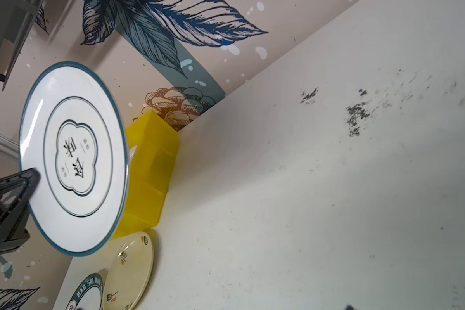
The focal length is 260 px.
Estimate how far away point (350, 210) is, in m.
0.27
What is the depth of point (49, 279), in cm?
78.3
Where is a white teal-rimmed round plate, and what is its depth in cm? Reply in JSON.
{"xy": [72, 130], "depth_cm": 26.4}
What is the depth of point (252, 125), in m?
0.46
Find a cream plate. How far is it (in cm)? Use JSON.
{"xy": [128, 274], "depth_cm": 50.8}
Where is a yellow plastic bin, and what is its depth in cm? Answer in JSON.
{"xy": [152, 137], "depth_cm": 56.1}
